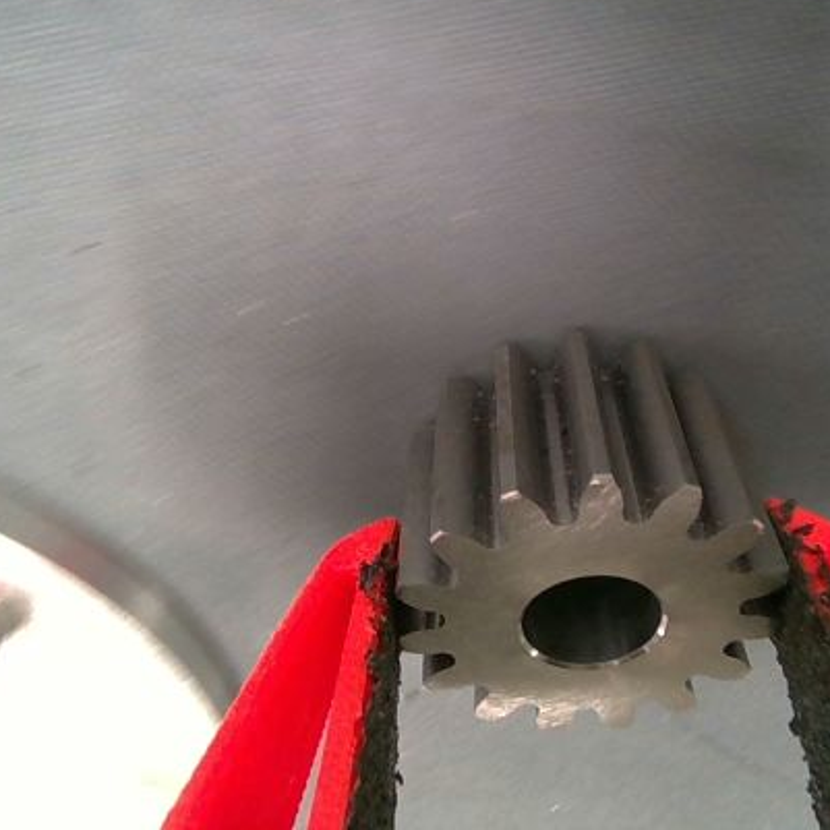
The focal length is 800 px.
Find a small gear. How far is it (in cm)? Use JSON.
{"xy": [590, 551], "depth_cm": 7.8}
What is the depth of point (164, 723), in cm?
12.1
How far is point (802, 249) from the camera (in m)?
0.093
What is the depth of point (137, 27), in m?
0.076
